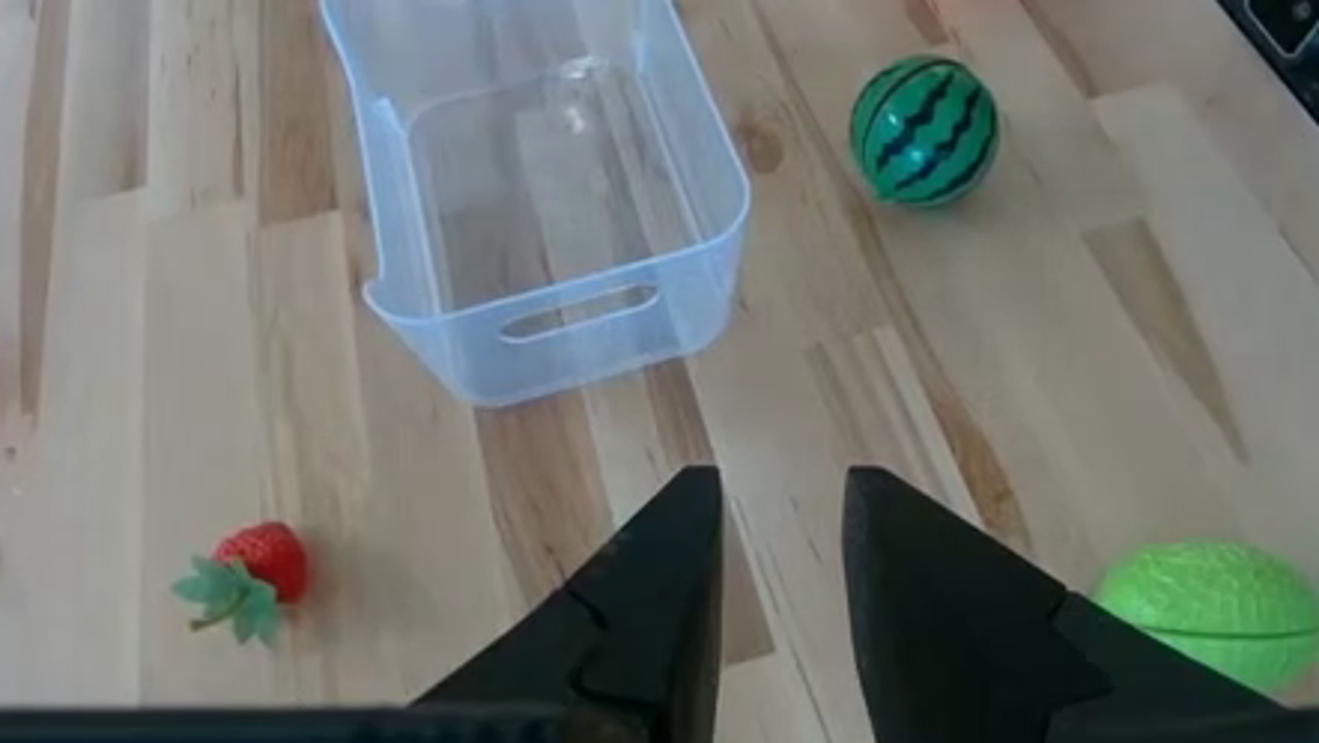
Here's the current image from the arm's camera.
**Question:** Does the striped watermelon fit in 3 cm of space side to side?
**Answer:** No.

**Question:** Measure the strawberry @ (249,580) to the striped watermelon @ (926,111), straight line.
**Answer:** The distance is about 31.0 cm.

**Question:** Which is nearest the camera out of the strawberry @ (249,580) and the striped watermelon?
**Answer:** The strawberry is closer to the camera.

